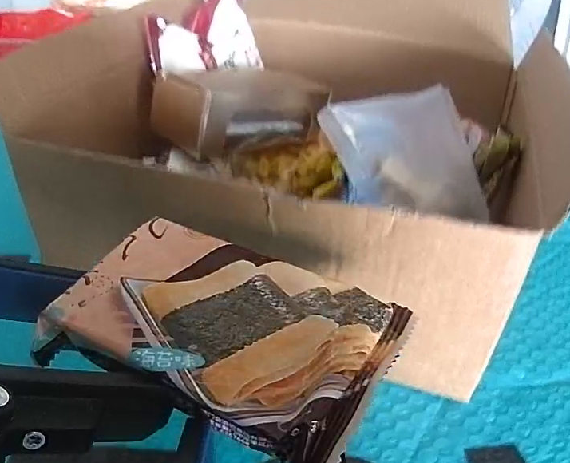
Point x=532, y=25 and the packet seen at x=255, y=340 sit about 23.8 inches from each other.
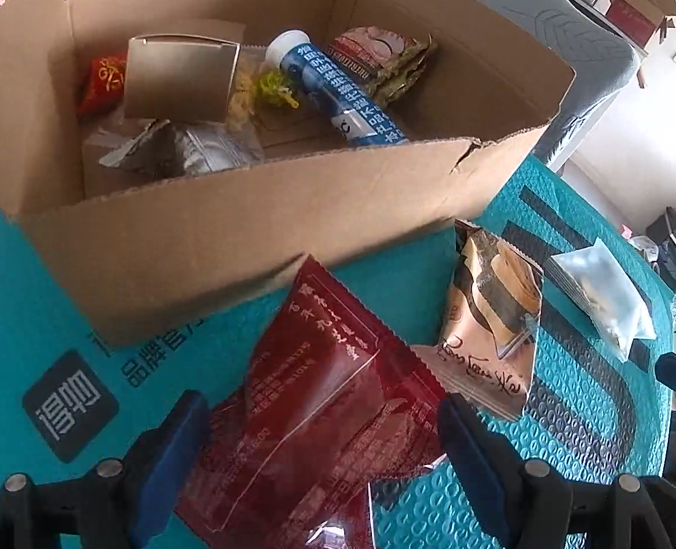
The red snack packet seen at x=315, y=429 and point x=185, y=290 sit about 2.6 inches from each other.
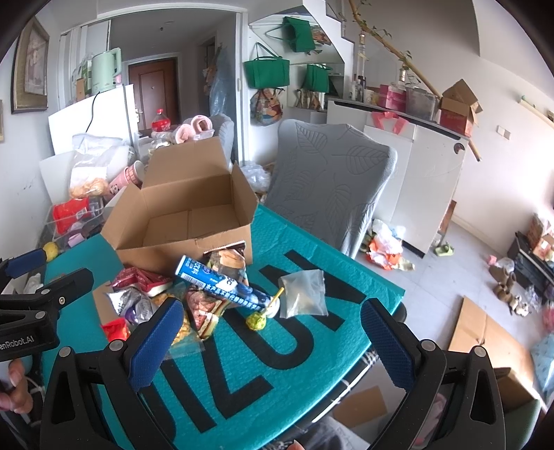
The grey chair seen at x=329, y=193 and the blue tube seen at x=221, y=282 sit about 18.0 inches from each other.
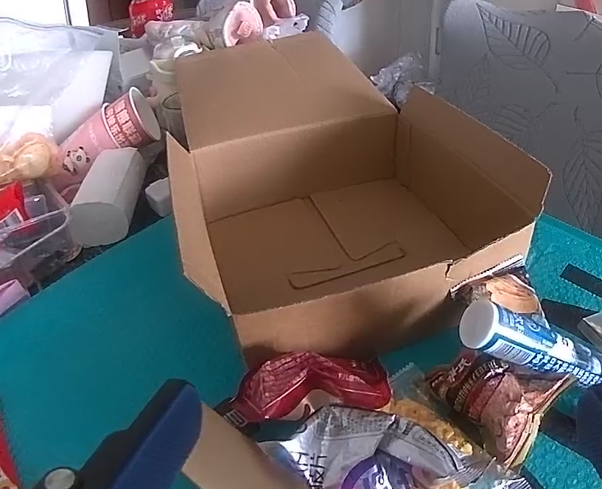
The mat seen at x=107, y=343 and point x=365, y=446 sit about 10.2 inches from each other.
